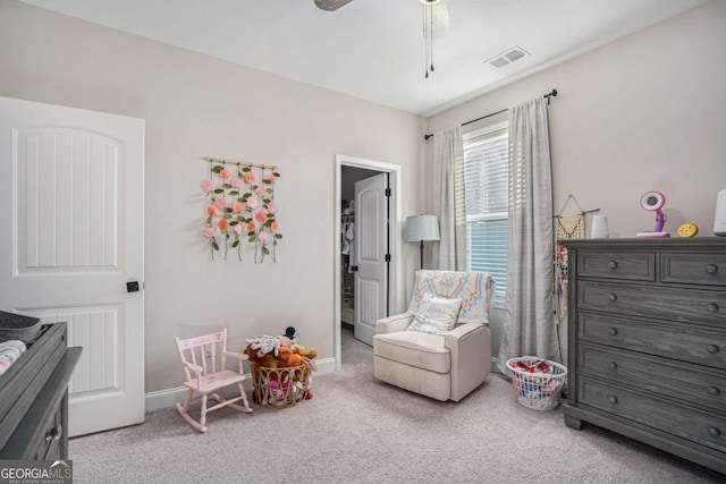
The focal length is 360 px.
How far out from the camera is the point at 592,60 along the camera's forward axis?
2.75m

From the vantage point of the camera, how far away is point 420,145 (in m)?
4.19

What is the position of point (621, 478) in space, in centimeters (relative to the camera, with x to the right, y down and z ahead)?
(133, 122, 185)

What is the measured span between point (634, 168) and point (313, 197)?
2517 millimetres

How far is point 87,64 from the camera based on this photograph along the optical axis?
2410 mm

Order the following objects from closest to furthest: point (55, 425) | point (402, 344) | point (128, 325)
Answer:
point (55, 425) → point (128, 325) → point (402, 344)

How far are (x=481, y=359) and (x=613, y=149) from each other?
6.22 ft

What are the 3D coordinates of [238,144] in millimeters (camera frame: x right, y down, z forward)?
(-1024, -805, 2967)

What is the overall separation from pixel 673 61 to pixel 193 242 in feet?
11.7

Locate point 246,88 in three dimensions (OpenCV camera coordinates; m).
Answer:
(-0.97, -1.28, 3.00)

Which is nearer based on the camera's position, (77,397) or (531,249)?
(77,397)

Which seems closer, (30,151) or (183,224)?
(30,151)

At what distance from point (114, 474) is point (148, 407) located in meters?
0.74

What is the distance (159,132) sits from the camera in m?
2.64

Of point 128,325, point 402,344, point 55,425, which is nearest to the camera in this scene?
point 55,425

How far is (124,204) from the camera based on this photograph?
7.85 feet

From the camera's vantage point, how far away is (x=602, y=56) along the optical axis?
2.69 meters

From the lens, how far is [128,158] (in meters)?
2.40

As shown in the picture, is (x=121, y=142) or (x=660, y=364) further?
(x=121, y=142)

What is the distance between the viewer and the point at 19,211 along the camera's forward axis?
2.11 meters

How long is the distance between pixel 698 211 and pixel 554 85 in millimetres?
1433

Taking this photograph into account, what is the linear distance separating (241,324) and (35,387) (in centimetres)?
206

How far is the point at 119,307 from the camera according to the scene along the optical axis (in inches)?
93.2
